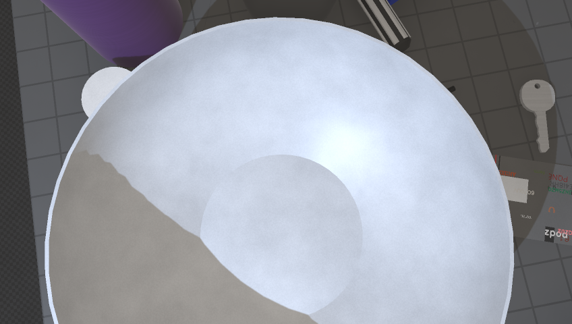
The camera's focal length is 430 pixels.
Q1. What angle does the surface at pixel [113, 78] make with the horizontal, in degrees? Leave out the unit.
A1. 0

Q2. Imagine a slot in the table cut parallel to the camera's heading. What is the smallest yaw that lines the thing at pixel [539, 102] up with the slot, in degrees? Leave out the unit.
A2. 3

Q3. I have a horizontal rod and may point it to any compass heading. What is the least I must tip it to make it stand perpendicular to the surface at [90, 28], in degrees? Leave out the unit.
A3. 0

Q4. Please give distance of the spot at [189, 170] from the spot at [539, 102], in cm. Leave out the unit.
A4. 24.8

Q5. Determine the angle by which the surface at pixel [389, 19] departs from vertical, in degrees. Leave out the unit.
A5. 82

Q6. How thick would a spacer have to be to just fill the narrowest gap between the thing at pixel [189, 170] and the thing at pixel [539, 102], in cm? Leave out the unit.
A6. 9.1

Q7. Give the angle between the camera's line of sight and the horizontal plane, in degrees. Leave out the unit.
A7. 81

